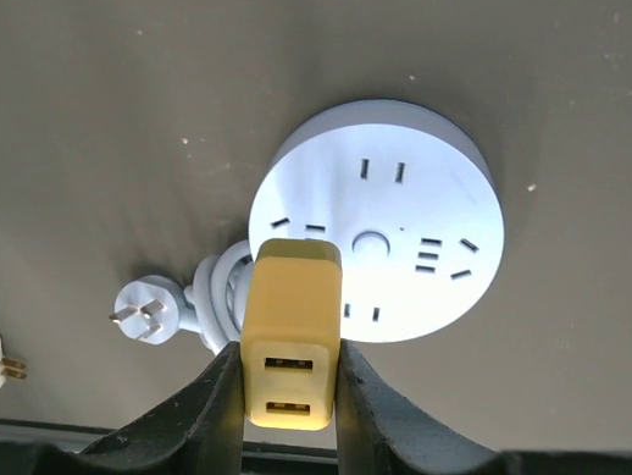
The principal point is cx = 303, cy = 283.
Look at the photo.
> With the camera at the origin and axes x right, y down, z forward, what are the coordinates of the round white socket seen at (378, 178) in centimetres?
2.7, -3.8, 17.4
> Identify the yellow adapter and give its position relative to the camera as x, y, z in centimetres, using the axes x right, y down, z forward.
-0.2, 0.5, 13.1
